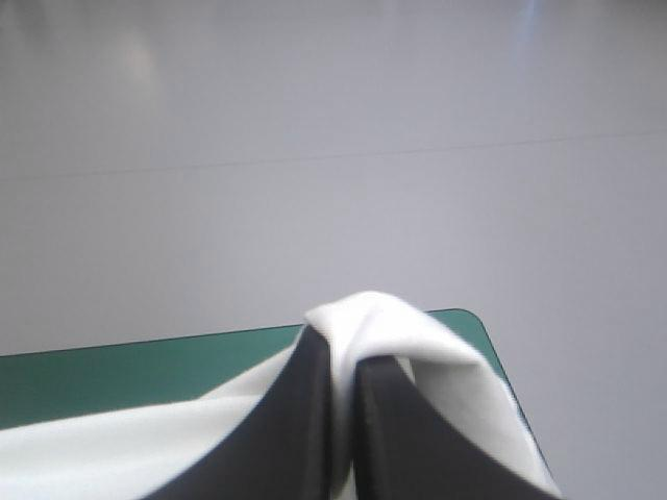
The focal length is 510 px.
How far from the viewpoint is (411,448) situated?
71 mm

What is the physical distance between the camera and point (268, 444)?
72 mm

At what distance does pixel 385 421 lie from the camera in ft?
0.257

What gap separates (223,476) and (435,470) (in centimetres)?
2.6

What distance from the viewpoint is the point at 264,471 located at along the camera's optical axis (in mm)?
65

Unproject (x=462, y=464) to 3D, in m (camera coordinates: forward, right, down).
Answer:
(0.066, 0.017, 0.031)

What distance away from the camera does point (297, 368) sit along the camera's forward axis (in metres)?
0.096

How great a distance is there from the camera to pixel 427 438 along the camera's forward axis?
0.074 m

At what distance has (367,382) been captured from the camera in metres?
0.090

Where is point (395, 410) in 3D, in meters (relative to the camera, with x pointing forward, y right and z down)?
(0.081, 0.010, 0.029)

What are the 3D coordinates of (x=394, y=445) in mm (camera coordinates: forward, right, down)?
(72, 9, 30)

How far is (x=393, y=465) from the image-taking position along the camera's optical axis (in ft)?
0.217

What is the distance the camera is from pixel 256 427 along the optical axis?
0.077m
